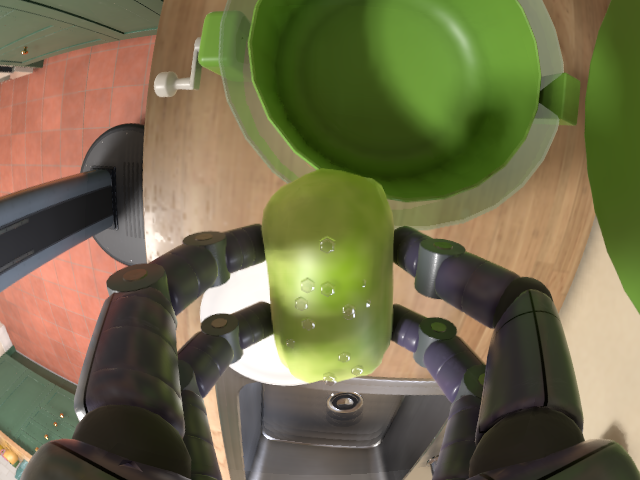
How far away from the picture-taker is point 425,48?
0.247m

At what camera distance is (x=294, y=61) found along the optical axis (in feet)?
0.827

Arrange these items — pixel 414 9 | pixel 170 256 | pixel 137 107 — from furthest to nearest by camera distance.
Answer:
pixel 137 107
pixel 414 9
pixel 170 256

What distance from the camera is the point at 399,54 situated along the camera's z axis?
25.1 centimetres

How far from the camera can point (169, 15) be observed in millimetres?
245

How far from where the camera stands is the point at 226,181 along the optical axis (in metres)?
0.313

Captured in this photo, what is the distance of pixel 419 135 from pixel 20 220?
0.952 m

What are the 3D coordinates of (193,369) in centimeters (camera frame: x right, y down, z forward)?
(-5.1, 5.2, 10.6)

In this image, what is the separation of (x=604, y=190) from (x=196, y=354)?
0.832ft

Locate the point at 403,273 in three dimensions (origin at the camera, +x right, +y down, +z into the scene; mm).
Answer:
(99, 40, 345)

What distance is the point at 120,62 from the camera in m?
1.024

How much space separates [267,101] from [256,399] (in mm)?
611

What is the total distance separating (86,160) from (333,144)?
119.2 centimetres

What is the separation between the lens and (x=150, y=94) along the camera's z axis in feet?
0.914

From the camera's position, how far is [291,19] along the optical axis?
0.227m

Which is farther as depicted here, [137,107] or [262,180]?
[137,107]

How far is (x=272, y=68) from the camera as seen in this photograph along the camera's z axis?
0.228 m

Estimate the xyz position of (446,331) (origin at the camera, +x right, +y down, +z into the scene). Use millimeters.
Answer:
(60, 44, 130)

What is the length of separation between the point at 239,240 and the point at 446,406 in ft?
1.721

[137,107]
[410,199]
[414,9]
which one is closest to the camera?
[410,199]

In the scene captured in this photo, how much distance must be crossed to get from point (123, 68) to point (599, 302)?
1.763 metres

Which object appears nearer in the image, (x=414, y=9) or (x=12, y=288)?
(x=414, y=9)

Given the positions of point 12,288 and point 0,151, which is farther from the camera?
point 12,288
